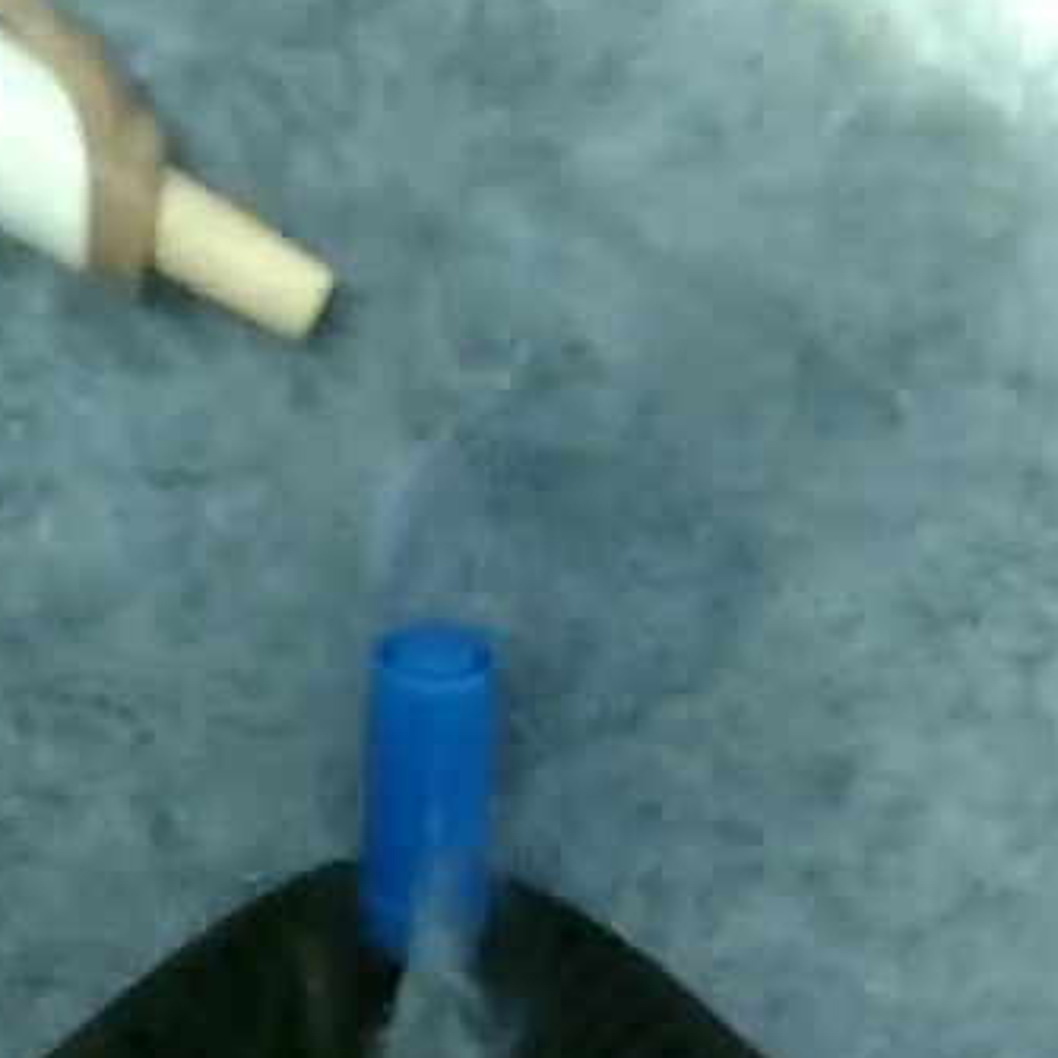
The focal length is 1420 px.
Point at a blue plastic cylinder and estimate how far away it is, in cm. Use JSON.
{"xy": [432, 742], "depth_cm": 10.8}
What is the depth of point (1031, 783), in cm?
11.7
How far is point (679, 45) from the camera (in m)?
0.09
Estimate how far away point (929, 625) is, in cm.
10.9
